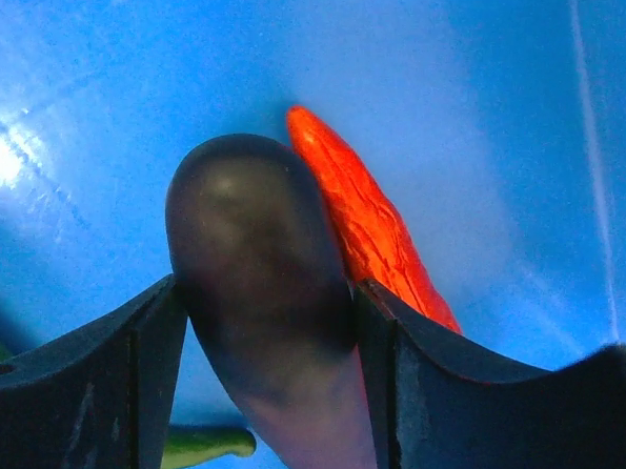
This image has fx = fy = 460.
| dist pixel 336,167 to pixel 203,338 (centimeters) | 6.3 |
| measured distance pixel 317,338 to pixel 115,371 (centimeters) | 5.8 |
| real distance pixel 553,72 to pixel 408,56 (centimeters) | 5.4 |
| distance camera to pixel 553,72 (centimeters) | 16.0 |
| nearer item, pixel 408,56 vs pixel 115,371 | pixel 115,371 |
